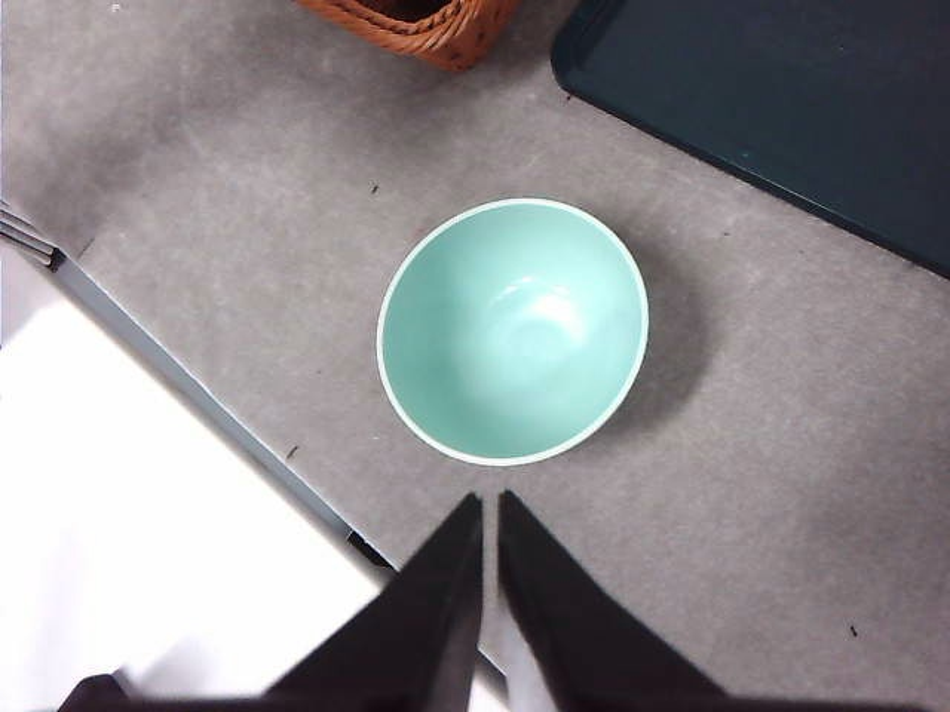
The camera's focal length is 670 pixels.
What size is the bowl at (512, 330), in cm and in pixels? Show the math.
Actual span ≈ 12.4 cm
Opposite edges: (377, 332), (646, 332)
Span in the image = 646 - 377 = 269 px
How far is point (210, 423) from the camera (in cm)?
38.2
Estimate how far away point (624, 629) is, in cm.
7.7
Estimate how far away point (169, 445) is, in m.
0.385
